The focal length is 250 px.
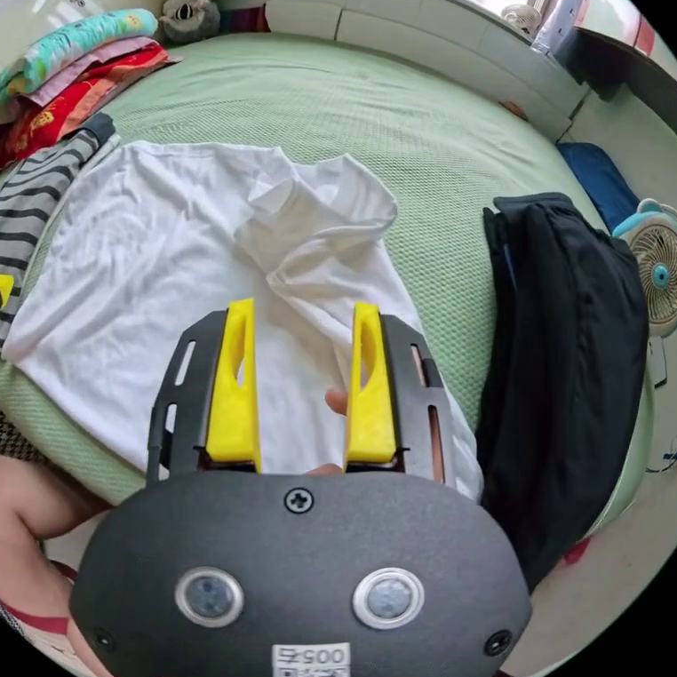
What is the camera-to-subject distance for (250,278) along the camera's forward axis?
8.12 inches

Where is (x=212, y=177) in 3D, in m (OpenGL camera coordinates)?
(-0.142, 0.185, -0.224)

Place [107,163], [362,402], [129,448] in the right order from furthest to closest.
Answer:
[107,163] → [129,448] → [362,402]

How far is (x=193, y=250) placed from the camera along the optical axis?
19.7 cm

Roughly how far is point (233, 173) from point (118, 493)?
0.354 metres

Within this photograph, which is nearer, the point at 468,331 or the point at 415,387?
the point at 415,387

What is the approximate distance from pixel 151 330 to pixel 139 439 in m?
0.093

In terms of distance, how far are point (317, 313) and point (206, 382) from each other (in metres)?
0.122

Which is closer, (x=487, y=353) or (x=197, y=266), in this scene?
(x=197, y=266)

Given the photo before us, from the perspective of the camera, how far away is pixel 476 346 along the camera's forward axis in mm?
230

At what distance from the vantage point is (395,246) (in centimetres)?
24.5

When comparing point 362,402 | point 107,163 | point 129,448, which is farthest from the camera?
point 107,163

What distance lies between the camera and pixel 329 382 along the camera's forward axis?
19.8 cm

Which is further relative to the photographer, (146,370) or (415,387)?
(146,370)

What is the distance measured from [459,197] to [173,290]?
1.226 feet

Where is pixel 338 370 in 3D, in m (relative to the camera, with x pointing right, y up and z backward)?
(0.001, -0.026, -0.202)

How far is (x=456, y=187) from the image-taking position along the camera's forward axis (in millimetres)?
302

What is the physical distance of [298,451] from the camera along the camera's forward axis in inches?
7.00

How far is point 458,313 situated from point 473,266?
7.0cm

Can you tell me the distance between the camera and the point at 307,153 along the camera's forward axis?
0.871 ft

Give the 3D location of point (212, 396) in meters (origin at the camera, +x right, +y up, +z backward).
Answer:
(-0.039, -0.019, -0.070)

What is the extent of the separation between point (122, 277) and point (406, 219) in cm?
30.8

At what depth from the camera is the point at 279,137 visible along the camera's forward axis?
0.265 metres
